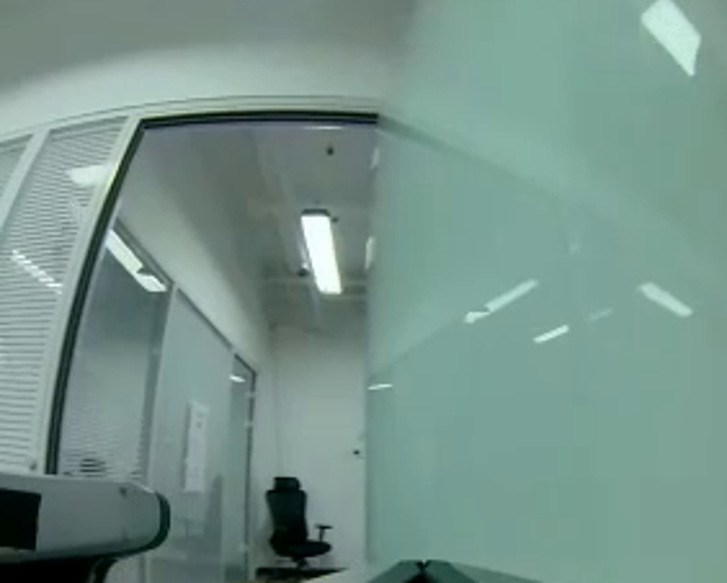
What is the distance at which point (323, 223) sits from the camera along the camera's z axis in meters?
2.732

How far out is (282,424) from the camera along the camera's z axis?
3.972 metres

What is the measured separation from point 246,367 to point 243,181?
173.8 centimetres

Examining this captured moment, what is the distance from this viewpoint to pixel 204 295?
9.367ft

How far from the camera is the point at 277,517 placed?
323.9 cm

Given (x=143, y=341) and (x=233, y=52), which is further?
(x=143, y=341)

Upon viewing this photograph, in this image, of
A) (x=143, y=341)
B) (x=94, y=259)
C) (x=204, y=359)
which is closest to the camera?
(x=94, y=259)

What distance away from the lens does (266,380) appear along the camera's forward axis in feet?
13.755

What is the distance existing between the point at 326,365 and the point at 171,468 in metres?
2.298

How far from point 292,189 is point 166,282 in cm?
148.3

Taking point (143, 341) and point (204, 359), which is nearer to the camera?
point (143, 341)

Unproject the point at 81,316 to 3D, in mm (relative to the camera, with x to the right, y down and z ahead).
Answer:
(-772, 38, 987)

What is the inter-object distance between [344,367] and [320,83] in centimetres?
334.4

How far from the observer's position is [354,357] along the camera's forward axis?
4.326 m

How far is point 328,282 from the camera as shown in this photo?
3398 mm

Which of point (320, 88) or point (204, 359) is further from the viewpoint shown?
point (204, 359)

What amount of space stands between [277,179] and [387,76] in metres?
2.212

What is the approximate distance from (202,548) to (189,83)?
2671 mm

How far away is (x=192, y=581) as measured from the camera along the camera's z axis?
2012mm

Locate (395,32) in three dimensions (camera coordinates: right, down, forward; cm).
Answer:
(9.3, -100.4, 142.8)

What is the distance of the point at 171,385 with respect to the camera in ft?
7.515

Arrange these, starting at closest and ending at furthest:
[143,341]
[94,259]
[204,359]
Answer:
[94,259]
[143,341]
[204,359]

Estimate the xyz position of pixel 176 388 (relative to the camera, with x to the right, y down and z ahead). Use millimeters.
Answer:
(-1188, 565, 2345)
